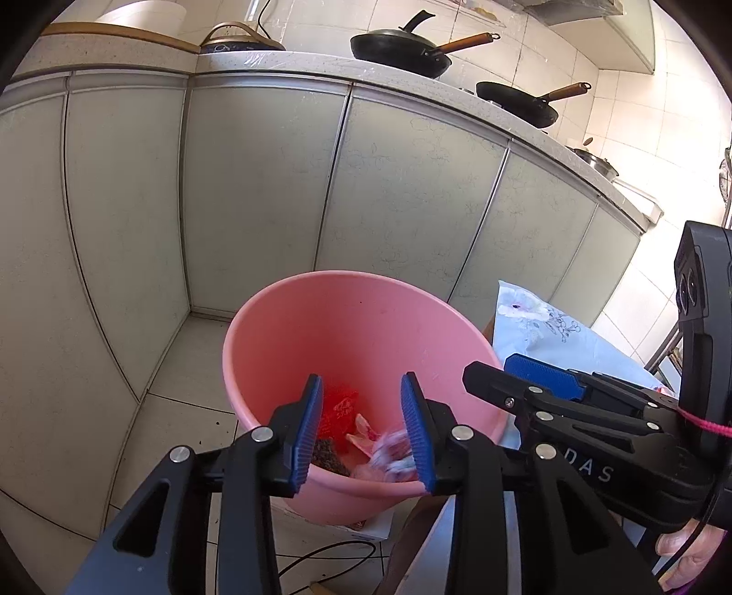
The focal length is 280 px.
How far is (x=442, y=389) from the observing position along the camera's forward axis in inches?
11.20

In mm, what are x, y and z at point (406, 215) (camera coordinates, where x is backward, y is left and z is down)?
(-662, -104, -233)

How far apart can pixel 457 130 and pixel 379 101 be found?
189mm

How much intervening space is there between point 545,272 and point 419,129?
602 mm

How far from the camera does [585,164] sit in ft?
1.782

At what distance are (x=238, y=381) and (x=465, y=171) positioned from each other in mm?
661

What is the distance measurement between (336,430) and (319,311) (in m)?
0.160

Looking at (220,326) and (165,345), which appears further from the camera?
(220,326)

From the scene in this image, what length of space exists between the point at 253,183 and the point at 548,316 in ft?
2.134

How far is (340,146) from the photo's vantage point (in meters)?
0.550

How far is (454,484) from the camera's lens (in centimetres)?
6.4

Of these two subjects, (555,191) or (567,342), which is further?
(555,191)

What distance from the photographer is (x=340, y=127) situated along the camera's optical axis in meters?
0.521

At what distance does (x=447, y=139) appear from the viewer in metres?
0.546

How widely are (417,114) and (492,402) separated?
614 mm

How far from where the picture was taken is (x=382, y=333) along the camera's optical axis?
328 mm

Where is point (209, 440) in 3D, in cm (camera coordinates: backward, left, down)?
(-53.0, 35.6, 30.0)

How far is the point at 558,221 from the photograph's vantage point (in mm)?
672

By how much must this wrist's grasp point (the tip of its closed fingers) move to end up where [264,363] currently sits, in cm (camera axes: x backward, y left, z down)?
(-10.2, 8.7, 1.2)

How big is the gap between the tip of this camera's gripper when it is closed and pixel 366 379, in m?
0.235

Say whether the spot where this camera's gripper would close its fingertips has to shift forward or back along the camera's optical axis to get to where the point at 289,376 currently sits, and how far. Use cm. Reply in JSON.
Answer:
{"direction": "forward", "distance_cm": 15.7}

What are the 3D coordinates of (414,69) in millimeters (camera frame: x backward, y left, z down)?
(-599, -150, -712)

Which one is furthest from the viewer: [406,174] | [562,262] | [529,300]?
[562,262]

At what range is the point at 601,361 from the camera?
0.977 feet

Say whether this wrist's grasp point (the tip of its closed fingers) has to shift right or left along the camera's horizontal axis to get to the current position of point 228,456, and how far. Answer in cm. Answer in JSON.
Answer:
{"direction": "left", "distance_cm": 3.9}

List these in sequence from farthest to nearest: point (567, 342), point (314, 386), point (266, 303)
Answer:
point (567, 342) > point (266, 303) > point (314, 386)

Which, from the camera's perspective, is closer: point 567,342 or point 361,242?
point 567,342
